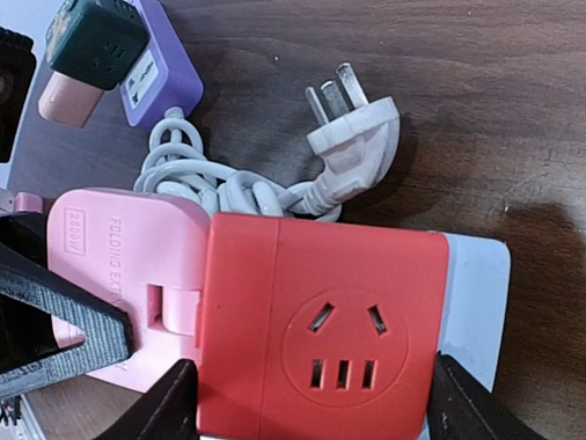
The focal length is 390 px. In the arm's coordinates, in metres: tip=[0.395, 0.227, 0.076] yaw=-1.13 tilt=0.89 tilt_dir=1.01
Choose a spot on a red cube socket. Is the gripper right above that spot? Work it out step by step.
Red cube socket: at (321, 313)
Spot straight below the gripper: (314, 381)
Gap right in the picture ≈ 0.009 m
Gap up in the picture ≈ 0.019 m
Picture right, in the arm's axes = (cos(yaw), sin(yaw)) = (cos(-1.13), sin(-1.13)) = (0.427, -0.904)
Picture up, in the arm's axes = (-sin(yaw), cos(yaw)) = (0.904, 0.427)
Move = gap right × picture right + gap up × picture up = 0.009 × (0.427, -0.904) + 0.019 × (0.904, 0.427) = (0.021, 0.000) m
Goal = tip + move = (0.395, 0.227) + (0.021, 0.000) = (0.416, 0.227) m
Length of the move = √(0.021² + 0.000²) = 0.021 m
Lined up (within 0.02 m)? 0.021 ≥ 0.02, so no
